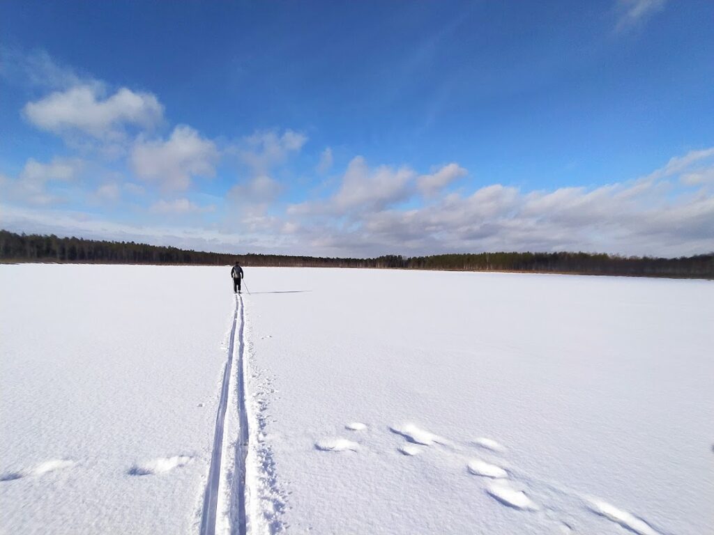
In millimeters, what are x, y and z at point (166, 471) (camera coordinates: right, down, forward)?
(-1475, 1589, 2438)

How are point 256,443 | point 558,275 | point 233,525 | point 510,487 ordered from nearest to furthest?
point 233,525, point 510,487, point 256,443, point 558,275

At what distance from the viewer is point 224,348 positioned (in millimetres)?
5922

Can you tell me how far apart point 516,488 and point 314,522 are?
1.53m

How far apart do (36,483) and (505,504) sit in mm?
3397

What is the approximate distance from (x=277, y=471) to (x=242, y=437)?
25.4 inches

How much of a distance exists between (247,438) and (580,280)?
52.1m

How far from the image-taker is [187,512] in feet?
6.71

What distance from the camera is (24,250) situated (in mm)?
76188

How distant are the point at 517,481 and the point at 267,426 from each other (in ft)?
7.34

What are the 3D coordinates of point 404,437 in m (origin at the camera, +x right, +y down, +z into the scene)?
(0.47, 1.66, 3.06)

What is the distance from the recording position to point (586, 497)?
231 centimetres

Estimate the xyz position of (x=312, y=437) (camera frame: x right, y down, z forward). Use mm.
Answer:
(-422, 1619, 2994)

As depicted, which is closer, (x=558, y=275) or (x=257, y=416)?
(x=257, y=416)

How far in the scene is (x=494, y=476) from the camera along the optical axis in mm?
2521

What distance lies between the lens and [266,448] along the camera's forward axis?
275 cm

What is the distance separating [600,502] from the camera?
2.27 m

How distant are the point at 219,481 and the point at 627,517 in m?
2.88

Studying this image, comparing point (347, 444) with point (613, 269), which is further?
point (613, 269)

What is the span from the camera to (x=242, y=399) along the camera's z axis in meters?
3.72

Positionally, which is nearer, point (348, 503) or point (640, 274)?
point (348, 503)

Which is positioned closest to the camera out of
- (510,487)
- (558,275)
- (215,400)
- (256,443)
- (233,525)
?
(233,525)

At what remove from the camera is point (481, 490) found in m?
2.35
